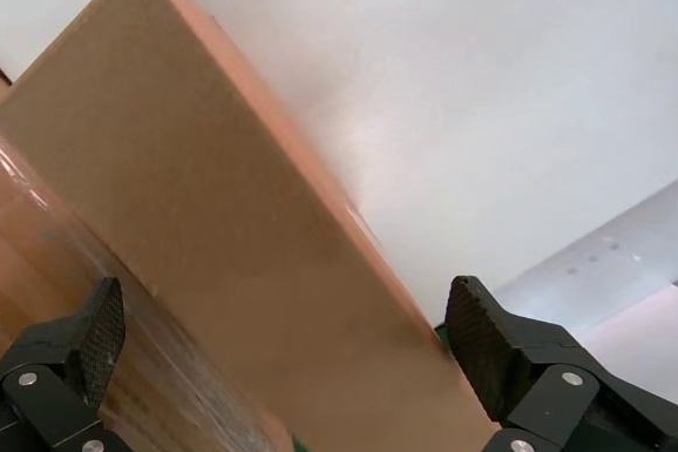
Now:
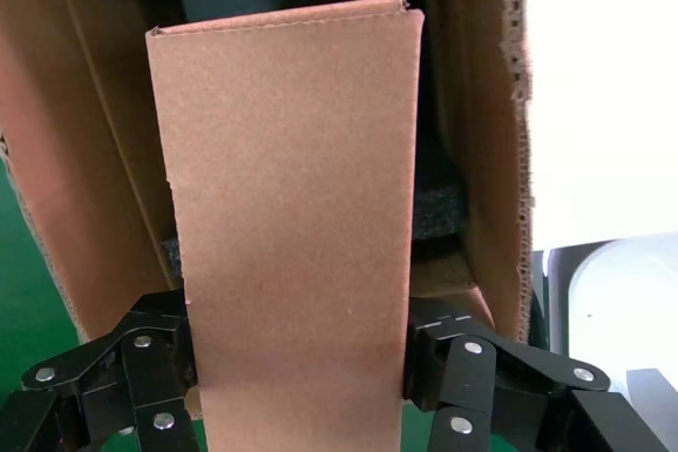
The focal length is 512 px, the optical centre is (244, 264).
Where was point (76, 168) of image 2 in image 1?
out of view
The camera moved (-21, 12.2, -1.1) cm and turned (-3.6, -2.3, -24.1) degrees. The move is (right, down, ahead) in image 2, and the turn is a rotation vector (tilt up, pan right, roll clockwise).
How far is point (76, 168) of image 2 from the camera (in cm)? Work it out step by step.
In image 1: out of view, so can't triangulate
Estimated depth ~ 36.5 cm
